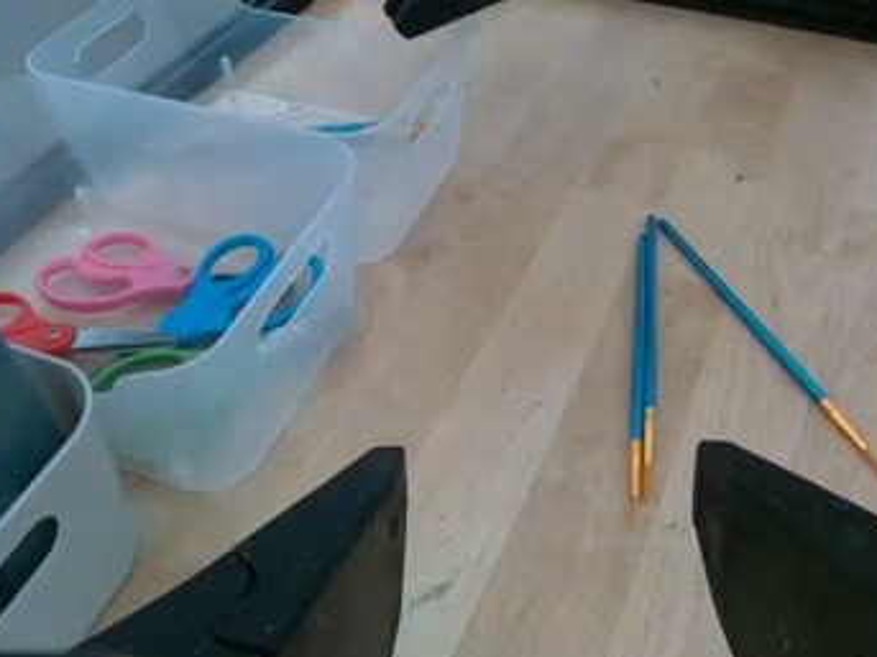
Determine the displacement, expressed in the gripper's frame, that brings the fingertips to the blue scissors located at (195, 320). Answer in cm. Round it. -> 13 cm to the left, 7 cm down, 25 cm forward
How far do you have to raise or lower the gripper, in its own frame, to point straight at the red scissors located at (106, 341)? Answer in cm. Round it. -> 8 cm down
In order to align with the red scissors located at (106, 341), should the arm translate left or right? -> left
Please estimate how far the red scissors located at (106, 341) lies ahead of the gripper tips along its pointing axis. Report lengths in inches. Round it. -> about 10 in
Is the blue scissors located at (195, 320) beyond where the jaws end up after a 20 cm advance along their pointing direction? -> yes
